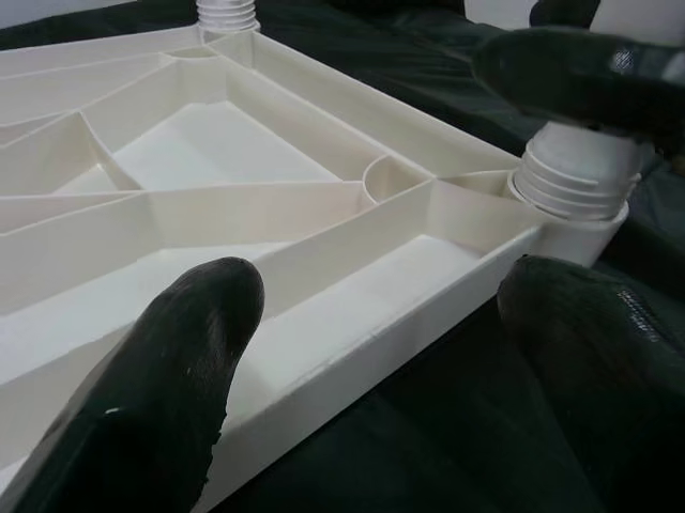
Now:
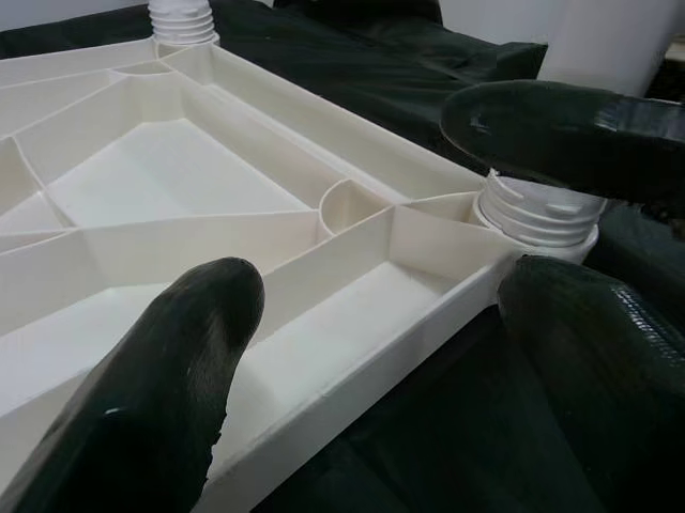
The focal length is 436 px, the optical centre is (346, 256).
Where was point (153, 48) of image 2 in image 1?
[199, 34]
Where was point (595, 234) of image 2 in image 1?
[625, 211]
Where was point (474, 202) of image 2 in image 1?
[509, 178]
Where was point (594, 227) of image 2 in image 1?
[624, 203]
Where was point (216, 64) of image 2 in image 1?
[258, 50]
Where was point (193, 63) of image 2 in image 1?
[235, 49]
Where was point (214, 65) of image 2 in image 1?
[255, 51]
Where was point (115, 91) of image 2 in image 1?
[166, 73]
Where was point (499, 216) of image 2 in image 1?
[532, 190]
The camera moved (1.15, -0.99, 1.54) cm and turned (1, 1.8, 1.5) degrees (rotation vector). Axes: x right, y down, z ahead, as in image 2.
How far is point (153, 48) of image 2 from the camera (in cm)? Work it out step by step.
Same point in image 1: (199, 34)
Lens distortion: small
Corrected for the turn = (199, 34) rotated by (-1, -1.8, -1.5) degrees = (179, 45)
Parallax in x = 179 - 153 = 26 px
Pixels from centre = 179 - 346 = -167 px
Depth = (focal length · move right - pixels from centre · move ahead) / parallax = (436 · 1.15 - (-167) · 1.54) / 26 = (501.4 - (-257.18)) / 26 = 758.58 / 26 = 29.2 cm
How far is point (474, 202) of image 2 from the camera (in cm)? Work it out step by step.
Same point in image 1: (509, 178)
Lens distortion: small
Corrected for the turn = (509, 178) rotated by (-1, -1.8, -1.5) degrees = (491, 183)
Parallax in y = 183 - 202 = -19 px
Pixels from centre = 183 - 256 = -73 px
Depth = (focal length · move down - pixels from centre · move ahead) / parallax = (436 · (-0.99) - (-73) · 1.54) / (-19) = (-431.64 - (-112.42)) / (-19) = -319.22 / (-19) = 16.8 cm
